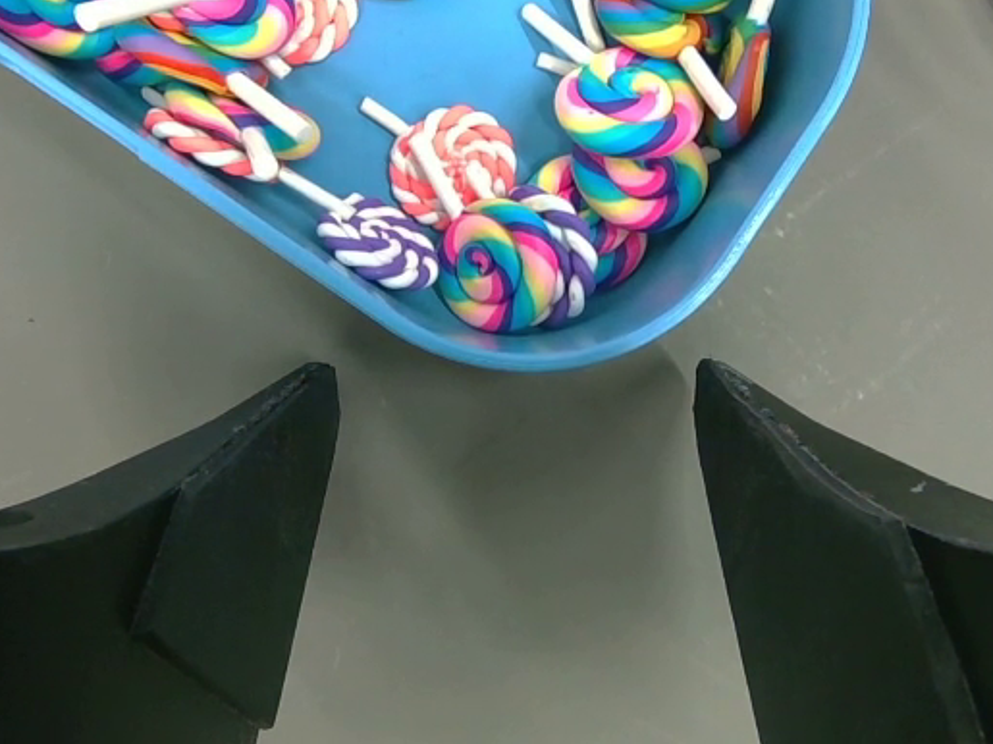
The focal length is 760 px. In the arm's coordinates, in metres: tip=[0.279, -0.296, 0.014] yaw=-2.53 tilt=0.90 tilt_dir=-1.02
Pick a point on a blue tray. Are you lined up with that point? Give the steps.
Blue tray: pixel (448, 47)
Spot straight below the gripper: (512, 381)
Error right in the picture: about -0.013 m
Error up in the picture: about 0.077 m
Picture right, in the arm's axes = (cos(yaw), sin(yaw)) = (cos(-2.53), sin(-2.53)) = (-0.819, -0.574)
Picture up, in the arm's axes = (-sin(yaw), cos(yaw)) = (0.574, -0.819)
Move = error right * picture right + error up * picture up = -0.013 * (-0.819, -0.574) + 0.077 * (0.574, -0.819) = (0.055, -0.056) m
New position = tip + move = (0.279, -0.296) + (0.055, -0.056) = (0.334, -0.352) m
Distance to move = sqrt(0.055^2 + (-0.056)^2) = 0.078 m
Lined up (within 0.02 m)? 0.078 >= 0.02, so no
